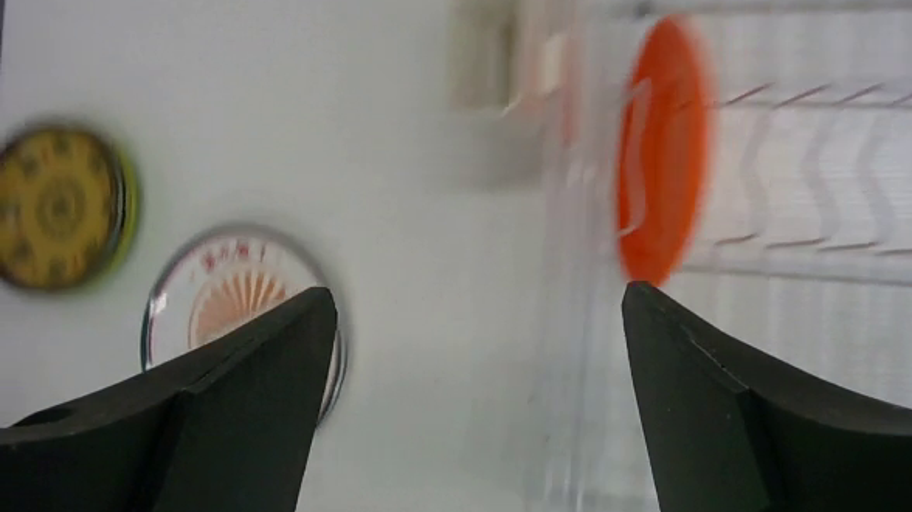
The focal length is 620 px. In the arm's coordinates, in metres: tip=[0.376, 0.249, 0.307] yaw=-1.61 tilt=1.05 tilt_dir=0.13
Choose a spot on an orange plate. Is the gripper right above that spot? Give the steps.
Orange plate: pixel (667, 118)
Spot straight below the gripper: (608, 303)
Error right in the picture: about 0.045 m
Error up in the picture: about 0.092 m
Picture right, in the arm's axes = (cos(yaw), sin(yaw)) = (cos(-1.61), sin(-1.61)) = (-0.039, -0.999)
Picture up, in the arm's axes = (-sin(yaw), cos(yaw)) = (0.999, -0.039)
Move = error right * picture right + error up * picture up = 0.045 * (-0.039, -0.999) + 0.092 * (0.999, -0.039) = (0.090, -0.049) m
New position = tip + move = (0.376, 0.249) + (0.090, -0.049) = (0.466, 0.200) m
Length of the move = sqrt(0.090^2 + (-0.049)^2) = 0.102 m
Lined up (within 0.02 m)? 0.102 >= 0.02, so no
